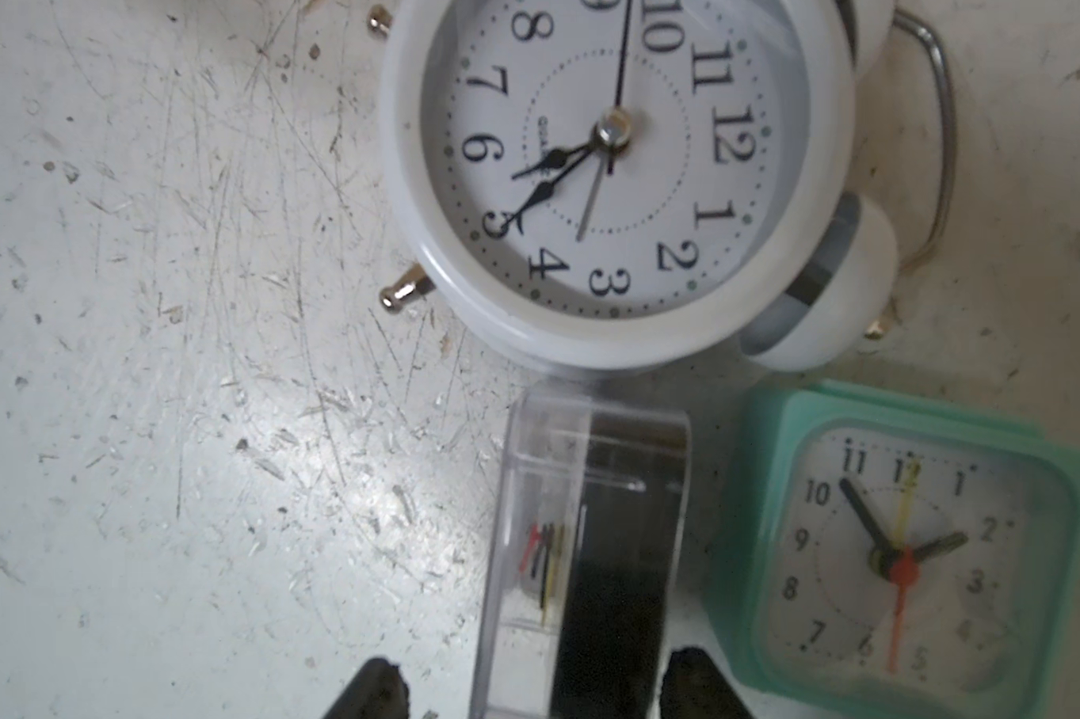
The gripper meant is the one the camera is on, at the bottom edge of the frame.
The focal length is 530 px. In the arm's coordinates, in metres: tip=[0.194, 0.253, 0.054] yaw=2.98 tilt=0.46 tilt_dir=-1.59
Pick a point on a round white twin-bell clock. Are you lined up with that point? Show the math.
Round white twin-bell clock: pixel (616, 135)
Where the gripper would land: (528, 690)
Gap right in the picture ≈ 0.015 m
Gap up in the picture ≈ 0.093 m
Picture right, in the arm's axes = (cos(yaw), sin(yaw)) = (cos(2.98), sin(2.98)) = (-0.987, 0.161)
Picture up, in the arm's axes = (-sin(yaw), cos(yaw)) = (-0.161, -0.987)
Move = gap right × picture right + gap up × picture up = 0.015 × (-0.987, 0.161) + 0.093 × (-0.161, -0.987) = (-0.030, -0.089) m
Goal = tip + move = (0.194, 0.253) + (-0.030, -0.089) = (0.164, 0.164) m
Distance to move = √((-0.030)² + (-0.089)²) = 0.094 m
Lined up (within 0.02 m)? 0.094 ≥ 0.02, so no
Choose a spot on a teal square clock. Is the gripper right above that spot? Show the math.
Teal square clock: pixel (904, 572)
Where the gripper would land: (528, 690)
Gap right in the picture ≈ 0.077 m
Gap up in the picture ≈ 0.016 m
Picture right, in the arm's axes = (cos(yaw), sin(yaw)) = (cos(2.98), sin(2.98)) = (-0.987, 0.161)
Picture up, in the arm's axes = (-sin(yaw), cos(yaw)) = (-0.161, -0.987)
Move = gap right × picture right + gap up × picture up = 0.077 × (-0.987, 0.161) + 0.016 × (-0.161, -0.987) = (-0.079, -0.003) m
Goal = tip + move = (0.194, 0.253) + (-0.079, -0.003) = (0.115, 0.250) m
Distance to move = √((-0.079)² + (-0.003)²) = 0.079 m
Lined up (within 0.02 m)? 0.079 ≥ 0.02, so no
